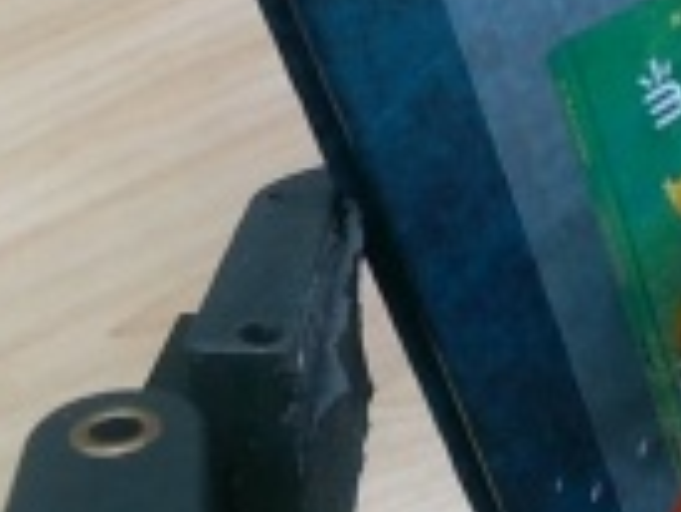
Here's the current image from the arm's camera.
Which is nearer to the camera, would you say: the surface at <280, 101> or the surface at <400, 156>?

the surface at <400, 156>

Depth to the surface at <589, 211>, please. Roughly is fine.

~94 millimetres

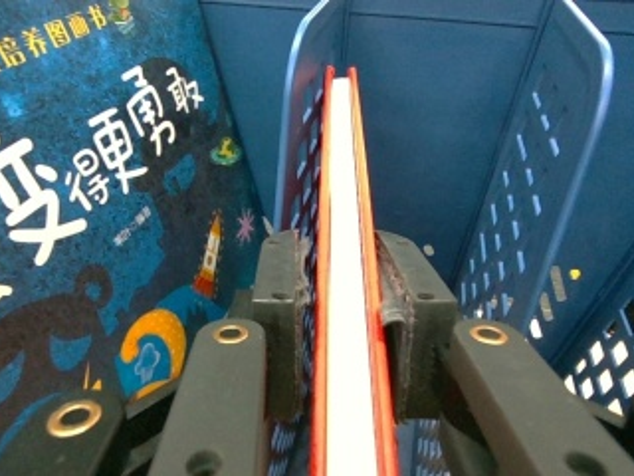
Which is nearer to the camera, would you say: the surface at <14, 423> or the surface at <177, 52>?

the surface at <14, 423>

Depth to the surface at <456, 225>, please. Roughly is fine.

~243 millimetres

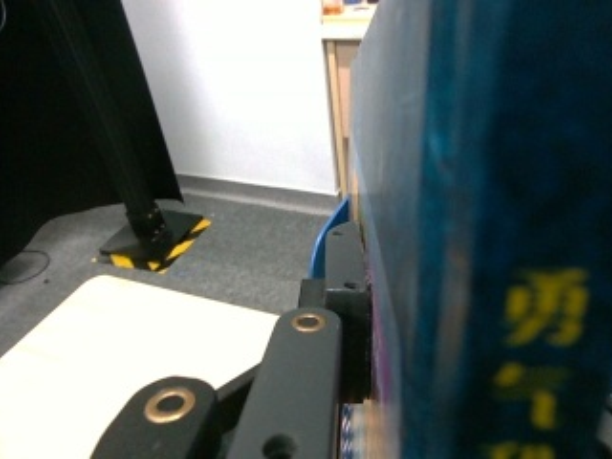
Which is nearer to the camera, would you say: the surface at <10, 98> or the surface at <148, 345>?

the surface at <148, 345>

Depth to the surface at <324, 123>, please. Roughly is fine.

~1503 millimetres

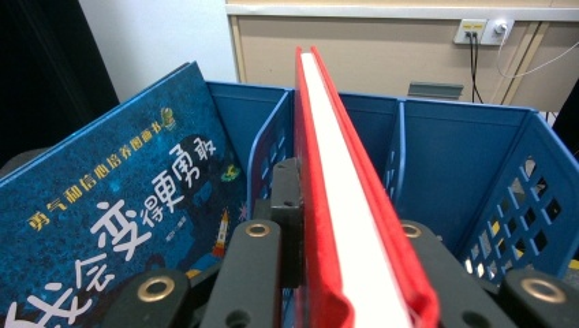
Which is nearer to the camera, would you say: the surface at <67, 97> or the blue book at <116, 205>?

the blue book at <116, 205>

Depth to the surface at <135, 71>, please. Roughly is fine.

~1576 millimetres

